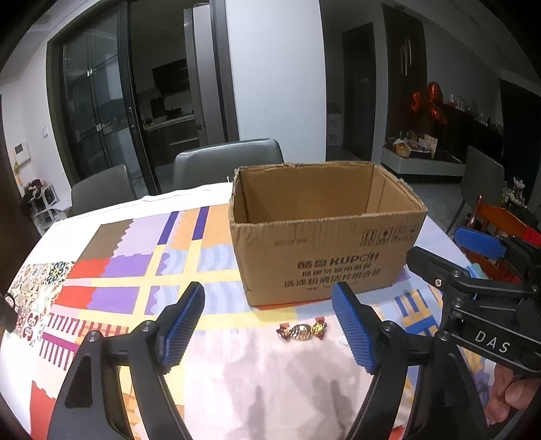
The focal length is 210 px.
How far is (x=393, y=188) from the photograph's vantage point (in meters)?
0.263

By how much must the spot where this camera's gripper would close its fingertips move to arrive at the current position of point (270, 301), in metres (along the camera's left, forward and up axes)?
(-0.004, 0.143, -0.063)

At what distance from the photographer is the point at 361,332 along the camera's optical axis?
0.245ft

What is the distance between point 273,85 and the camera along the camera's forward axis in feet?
3.436

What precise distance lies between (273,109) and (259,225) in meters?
1.218

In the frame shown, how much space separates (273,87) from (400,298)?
1.272 m

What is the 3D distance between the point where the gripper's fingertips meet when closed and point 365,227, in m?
0.126

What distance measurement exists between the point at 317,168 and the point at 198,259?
0.860ft

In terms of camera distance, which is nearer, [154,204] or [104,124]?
[154,204]

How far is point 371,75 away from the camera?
1888 mm

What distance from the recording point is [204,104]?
123.6 cm

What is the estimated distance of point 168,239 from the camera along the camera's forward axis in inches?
16.84

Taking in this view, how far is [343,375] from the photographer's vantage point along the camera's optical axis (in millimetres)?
192

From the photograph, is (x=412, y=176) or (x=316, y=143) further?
(x=412, y=176)

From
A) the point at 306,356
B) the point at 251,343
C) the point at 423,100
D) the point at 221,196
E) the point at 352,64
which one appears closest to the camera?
the point at 306,356

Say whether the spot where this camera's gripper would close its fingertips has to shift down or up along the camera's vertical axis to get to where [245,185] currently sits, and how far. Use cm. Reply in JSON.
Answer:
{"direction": "up", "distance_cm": 10.4}

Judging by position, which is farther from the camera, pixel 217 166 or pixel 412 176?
pixel 412 176

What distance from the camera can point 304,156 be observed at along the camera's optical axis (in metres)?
1.370

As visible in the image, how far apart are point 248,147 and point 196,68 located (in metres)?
1.075

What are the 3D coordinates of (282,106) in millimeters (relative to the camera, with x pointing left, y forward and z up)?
(-94, 1142, 773)

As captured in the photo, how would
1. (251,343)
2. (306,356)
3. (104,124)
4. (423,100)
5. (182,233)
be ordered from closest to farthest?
(306,356) → (251,343) → (182,233) → (104,124) → (423,100)

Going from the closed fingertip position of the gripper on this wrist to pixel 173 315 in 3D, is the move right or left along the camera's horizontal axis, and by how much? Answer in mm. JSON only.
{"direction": "left", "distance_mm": 43}

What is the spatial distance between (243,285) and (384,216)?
7.10 inches

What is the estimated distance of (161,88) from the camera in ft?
8.184

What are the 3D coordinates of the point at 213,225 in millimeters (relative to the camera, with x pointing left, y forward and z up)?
(121, 456, 11)

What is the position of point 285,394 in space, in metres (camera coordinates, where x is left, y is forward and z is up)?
(-0.021, 0.183, -0.188)

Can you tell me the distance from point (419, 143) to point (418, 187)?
21.79 inches
